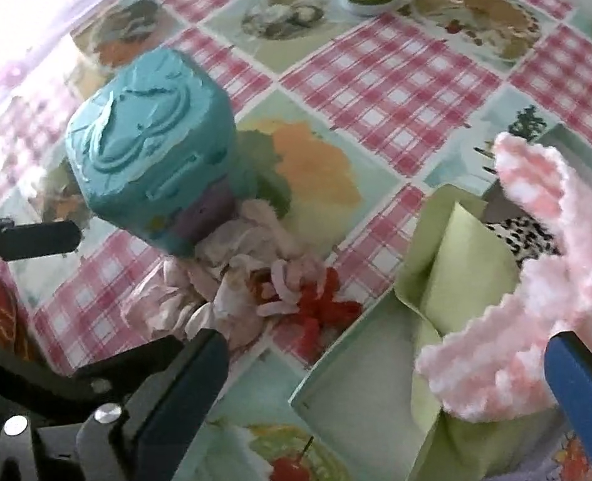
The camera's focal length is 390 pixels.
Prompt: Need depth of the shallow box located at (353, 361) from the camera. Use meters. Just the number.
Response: 0.188

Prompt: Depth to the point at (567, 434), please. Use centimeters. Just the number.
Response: 13.8

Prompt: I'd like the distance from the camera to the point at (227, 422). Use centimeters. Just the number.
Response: 19.0

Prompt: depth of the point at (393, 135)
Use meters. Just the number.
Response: 0.236

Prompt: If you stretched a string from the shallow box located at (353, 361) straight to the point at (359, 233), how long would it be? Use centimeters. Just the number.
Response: 7.2

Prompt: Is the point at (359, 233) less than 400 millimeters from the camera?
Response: yes

